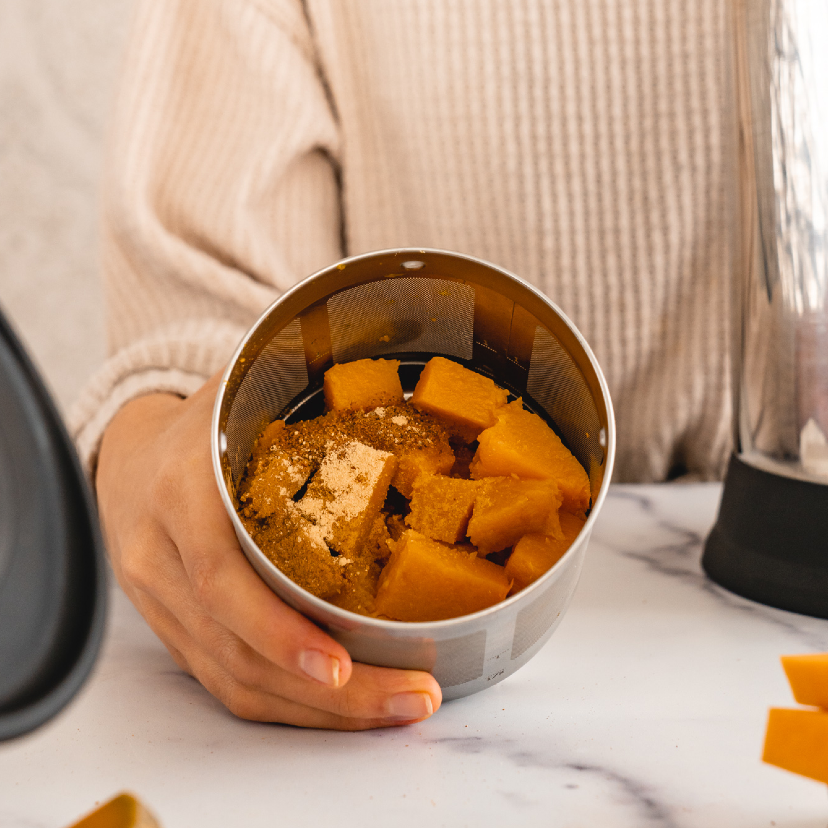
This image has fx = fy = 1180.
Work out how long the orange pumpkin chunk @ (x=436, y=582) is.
34 millimetres.
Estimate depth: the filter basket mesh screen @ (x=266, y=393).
345 millimetres.
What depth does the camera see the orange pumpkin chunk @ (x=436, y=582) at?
304 millimetres.
